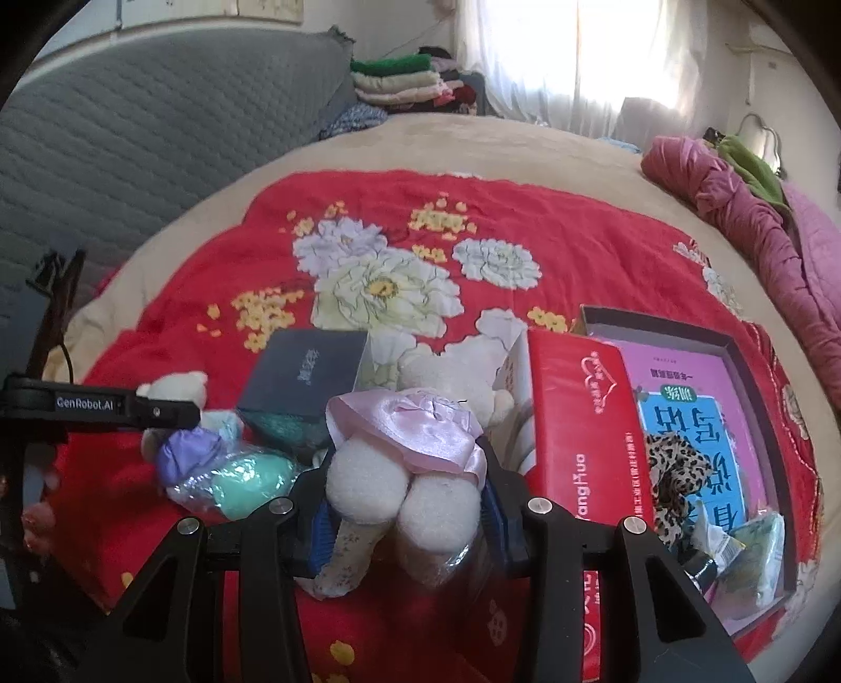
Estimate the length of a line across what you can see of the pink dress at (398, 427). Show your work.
Real span: about 5.0 cm
Opposite edges: (325, 413), (475, 442)
Span in pixels = sqrt((475 - 325)^2 + (442 - 413)^2) = 153 px
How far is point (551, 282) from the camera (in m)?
0.343
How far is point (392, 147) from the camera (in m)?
0.783
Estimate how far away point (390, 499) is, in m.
0.083
